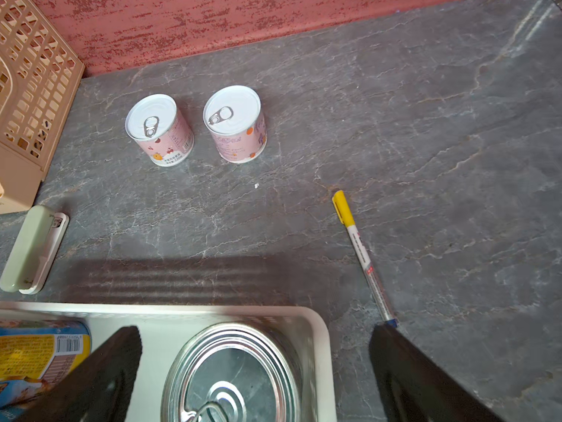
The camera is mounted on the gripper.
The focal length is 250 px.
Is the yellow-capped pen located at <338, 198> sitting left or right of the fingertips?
right
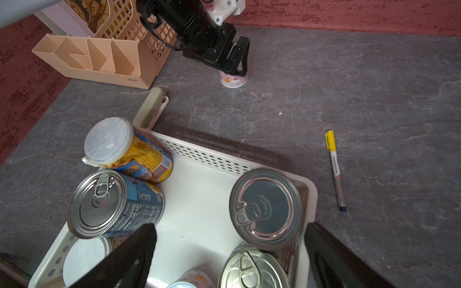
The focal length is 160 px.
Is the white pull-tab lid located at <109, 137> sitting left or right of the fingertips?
left
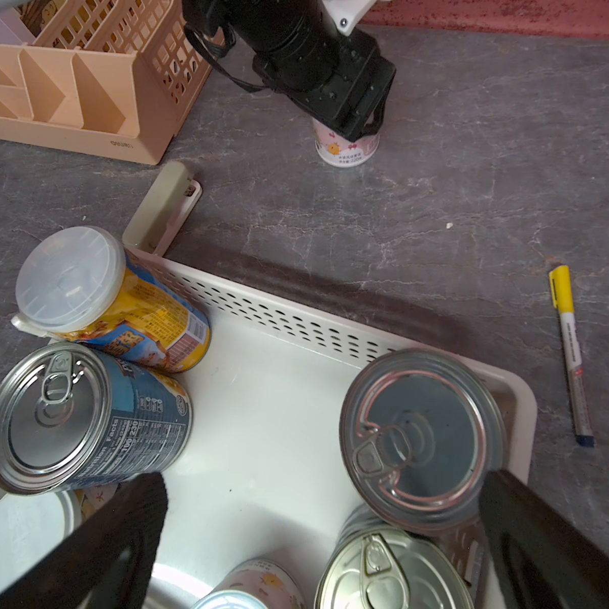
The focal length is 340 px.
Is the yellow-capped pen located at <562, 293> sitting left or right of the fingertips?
right
